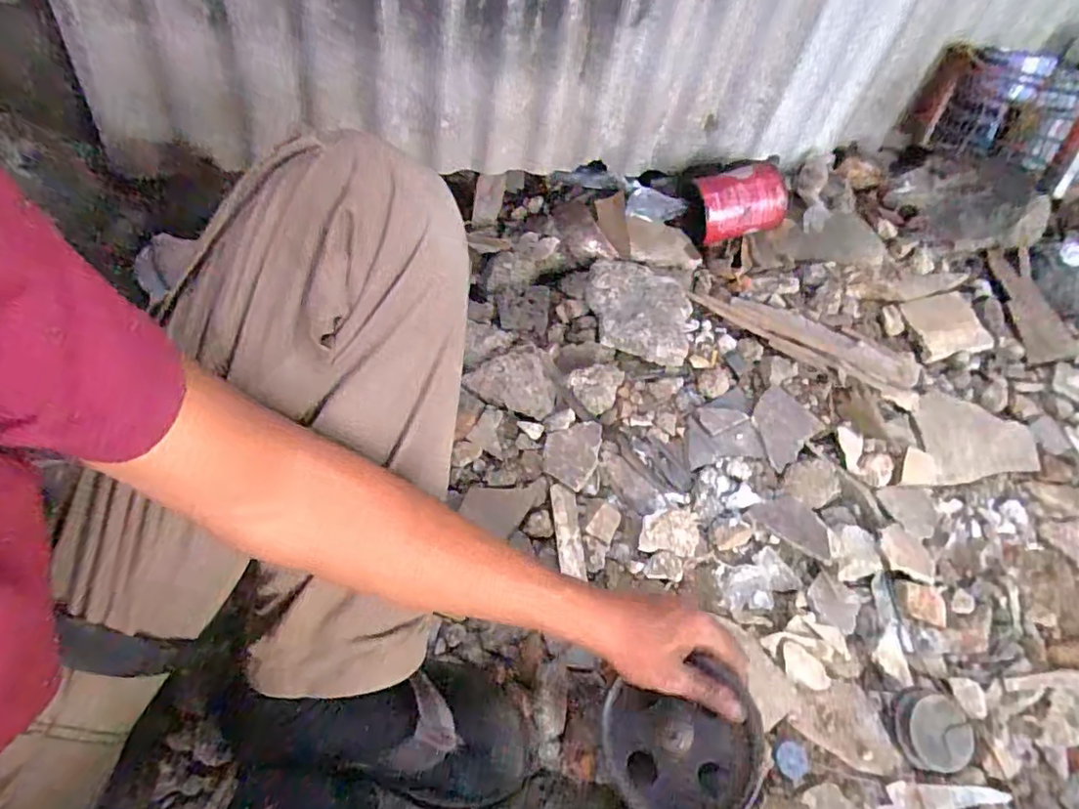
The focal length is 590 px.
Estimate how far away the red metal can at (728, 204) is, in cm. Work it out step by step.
Opposite edges: (680, 220), (787, 189)
Real span ≈ 17.0 cm
Span in pixels = sqrt((787 - 680)^2 + (220 - 189)^2) = 111 px
Depth = focal length * real span / span in pixels = 590 * 17.0 / 111 = 90.4 cm
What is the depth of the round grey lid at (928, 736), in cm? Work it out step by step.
Opposite edges: (931, 689), (932, 772)
Real span ≈ 8.3 cm
Span in pixels = sqrt((932 - 931)^2 + (772 - 689)^2) = 83 px
Depth = focal length * real span / span in pixels = 590 * 8.3 / 83 = 59.0 cm
